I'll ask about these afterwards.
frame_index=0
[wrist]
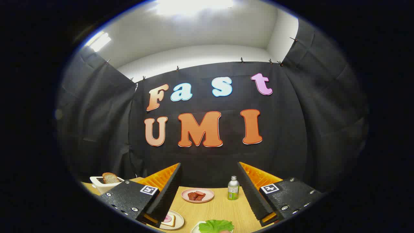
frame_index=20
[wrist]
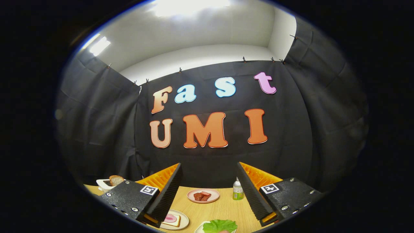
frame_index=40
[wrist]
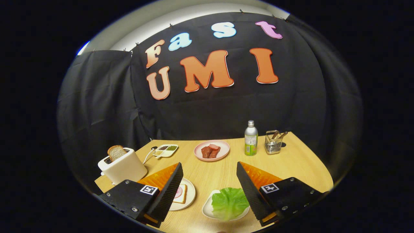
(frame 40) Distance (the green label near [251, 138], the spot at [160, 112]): 85.5 cm.
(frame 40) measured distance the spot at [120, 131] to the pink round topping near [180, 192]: 107.8 cm.
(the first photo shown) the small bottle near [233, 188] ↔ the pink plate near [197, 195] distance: 22.8 cm.
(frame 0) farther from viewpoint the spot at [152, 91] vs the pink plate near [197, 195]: The spot at [152, 91].
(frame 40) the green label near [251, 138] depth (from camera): 44.0 cm.
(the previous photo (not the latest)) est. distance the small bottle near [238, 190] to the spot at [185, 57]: 237.7 cm.
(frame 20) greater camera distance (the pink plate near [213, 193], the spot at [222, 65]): The spot at [222, 65].
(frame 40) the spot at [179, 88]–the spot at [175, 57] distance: 33.5 cm.
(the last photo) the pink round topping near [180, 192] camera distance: 27.4 cm.
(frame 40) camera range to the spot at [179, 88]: 80.8 cm.
